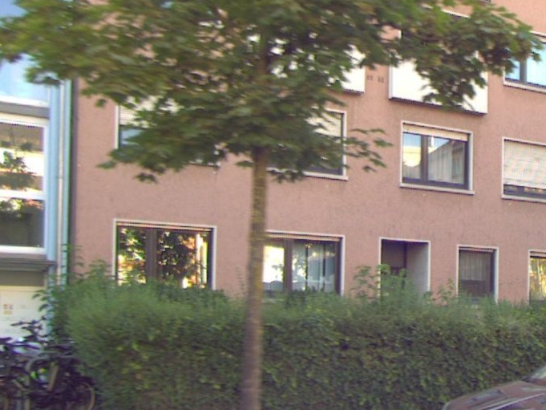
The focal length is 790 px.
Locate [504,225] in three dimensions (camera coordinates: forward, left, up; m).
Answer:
(19.75, -5.94, -0.47)

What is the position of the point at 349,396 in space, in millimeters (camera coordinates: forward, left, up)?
(9729, -962, -2302)

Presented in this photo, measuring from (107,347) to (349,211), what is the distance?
10.2 meters

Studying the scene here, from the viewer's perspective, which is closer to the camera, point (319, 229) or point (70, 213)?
point (70, 213)

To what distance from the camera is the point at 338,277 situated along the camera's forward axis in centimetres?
1795

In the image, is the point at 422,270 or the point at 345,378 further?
the point at 422,270

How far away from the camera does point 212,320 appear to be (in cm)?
905

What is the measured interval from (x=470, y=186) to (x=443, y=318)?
32.7ft

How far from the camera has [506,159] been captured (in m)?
20.1

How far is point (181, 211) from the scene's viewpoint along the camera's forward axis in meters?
16.8

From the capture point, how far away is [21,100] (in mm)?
16088

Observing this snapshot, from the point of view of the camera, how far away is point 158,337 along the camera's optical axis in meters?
8.88

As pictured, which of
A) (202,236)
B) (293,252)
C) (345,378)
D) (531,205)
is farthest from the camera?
(531,205)

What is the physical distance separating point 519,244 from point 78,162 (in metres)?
10.8

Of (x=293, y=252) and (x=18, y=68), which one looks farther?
(x=293, y=252)

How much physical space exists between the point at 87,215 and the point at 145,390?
7.80 metres

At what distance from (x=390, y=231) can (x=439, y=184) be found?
180cm

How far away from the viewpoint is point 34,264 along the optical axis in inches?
627

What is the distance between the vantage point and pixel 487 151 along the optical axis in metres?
19.8

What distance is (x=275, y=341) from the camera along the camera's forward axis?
30.6 ft

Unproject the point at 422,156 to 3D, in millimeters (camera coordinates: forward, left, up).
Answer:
(19221, -3642, 1151)

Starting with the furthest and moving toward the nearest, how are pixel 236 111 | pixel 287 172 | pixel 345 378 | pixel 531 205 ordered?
pixel 531 205 > pixel 345 378 > pixel 287 172 > pixel 236 111

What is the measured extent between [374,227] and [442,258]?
80.2 inches
